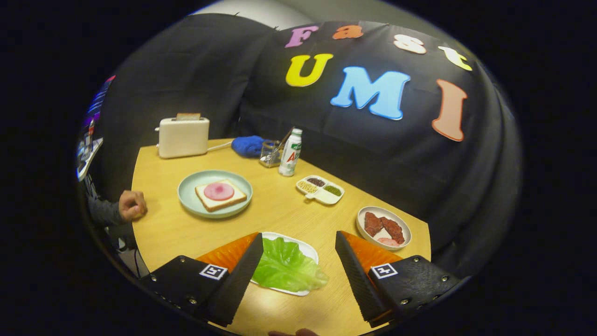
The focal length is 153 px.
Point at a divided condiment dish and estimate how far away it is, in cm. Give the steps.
Location: (319, 189)
Opposite edges: (299, 180), (340, 199)
Span in the image = √((340 − 299)² + (199 − 180)²) = 45 px
Actual span ≈ 15.5 cm
Distance from the camera = focal length × actual span ÷ span in the image = 153 × 15.5 ÷ 45 = 52.7 cm
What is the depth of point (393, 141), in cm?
53.8
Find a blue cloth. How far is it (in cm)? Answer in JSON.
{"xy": [248, 145], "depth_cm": 63.3}
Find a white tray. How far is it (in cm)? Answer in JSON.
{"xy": [305, 247], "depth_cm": 26.1}
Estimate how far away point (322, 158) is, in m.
0.754
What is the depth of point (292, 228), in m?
0.311
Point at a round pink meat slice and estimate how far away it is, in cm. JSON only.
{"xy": [219, 190], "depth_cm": 33.4}
